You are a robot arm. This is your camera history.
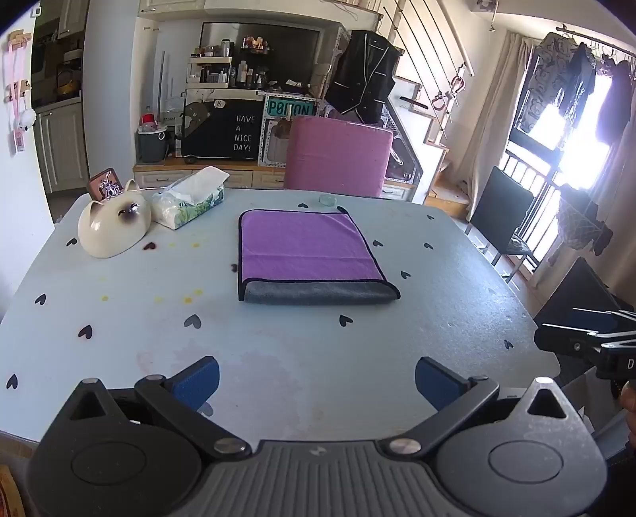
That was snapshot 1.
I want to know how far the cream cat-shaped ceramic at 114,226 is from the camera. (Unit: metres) 0.47 m from the camera.
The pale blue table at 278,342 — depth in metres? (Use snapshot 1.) Depth: 0.45 m.
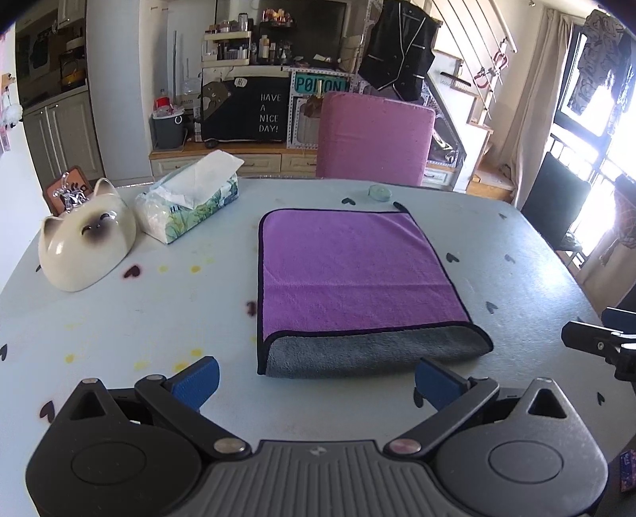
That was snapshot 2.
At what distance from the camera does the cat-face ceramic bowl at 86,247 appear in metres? Roughly 0.31 m.
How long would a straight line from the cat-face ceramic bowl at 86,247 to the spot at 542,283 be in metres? I get 0.80 m.
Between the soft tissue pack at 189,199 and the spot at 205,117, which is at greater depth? Looks like the spot at 205,117.
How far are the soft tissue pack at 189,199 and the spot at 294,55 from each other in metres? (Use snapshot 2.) Estimated: 1.98 m.
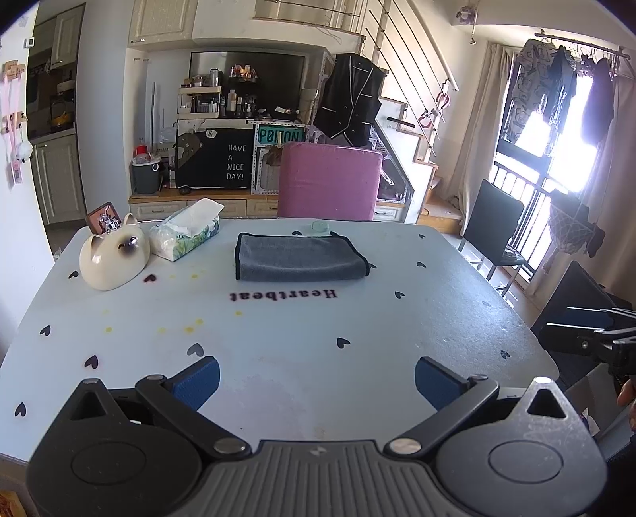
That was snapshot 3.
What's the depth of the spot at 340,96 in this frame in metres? I'd say 1.80 m.
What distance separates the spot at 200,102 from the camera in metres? Roughly 1.77 m from the viewpoint.
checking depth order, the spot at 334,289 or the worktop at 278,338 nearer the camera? The worktop at 278,338 is closest.
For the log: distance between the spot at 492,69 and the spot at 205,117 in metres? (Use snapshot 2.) ~2.13 m
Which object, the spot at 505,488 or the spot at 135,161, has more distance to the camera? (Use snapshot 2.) The spot at 135,161 is the more distant one.
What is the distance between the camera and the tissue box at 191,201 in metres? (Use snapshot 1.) Depth: 0.60 m.
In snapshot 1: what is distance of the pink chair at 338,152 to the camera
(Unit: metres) The depth is 1.94 m.
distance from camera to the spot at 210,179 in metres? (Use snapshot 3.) Depth: 2.13 m.
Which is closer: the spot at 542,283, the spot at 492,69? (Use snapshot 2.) The spot at 542,283 is in front.
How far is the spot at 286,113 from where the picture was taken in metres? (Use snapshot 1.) 1.87 m from the camera.
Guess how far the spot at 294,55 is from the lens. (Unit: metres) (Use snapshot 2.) Maybe 1.65 m.
